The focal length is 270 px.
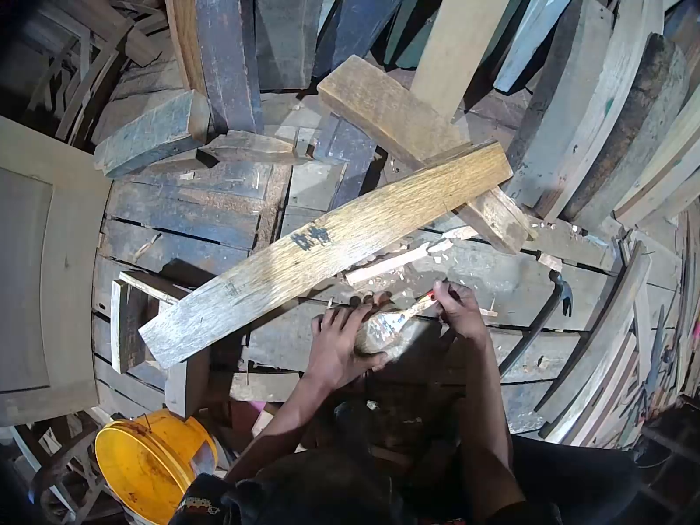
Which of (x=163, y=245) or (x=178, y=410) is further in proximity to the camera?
(x=163, y=245)

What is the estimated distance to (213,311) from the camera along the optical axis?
0.37 metres

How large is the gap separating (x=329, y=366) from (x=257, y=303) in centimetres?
15.2

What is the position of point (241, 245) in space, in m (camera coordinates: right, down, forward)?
(-0.230, -0.036, 0.534)

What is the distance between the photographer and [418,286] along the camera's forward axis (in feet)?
1.79

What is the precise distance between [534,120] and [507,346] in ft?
1.67

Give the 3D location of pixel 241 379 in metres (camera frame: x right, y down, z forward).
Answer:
(-0.246, 0.260, 0.528)

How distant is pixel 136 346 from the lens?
1.504 ft

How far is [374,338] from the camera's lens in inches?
18.32

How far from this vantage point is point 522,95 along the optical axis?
1.714 ft

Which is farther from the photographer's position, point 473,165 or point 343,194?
point 343,194

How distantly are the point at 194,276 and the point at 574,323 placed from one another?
3.250 ft

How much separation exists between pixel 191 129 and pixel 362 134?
1.107ft

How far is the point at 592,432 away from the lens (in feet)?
1.71

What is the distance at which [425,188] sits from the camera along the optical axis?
15.78 inches

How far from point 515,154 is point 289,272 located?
0.48 meters

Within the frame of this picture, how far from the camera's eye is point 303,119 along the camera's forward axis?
53.0cm

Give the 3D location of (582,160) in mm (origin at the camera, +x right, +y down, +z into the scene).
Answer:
(464, -206, 359)

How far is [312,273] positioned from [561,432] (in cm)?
86.5

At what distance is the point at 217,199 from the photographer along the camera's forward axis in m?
0.54
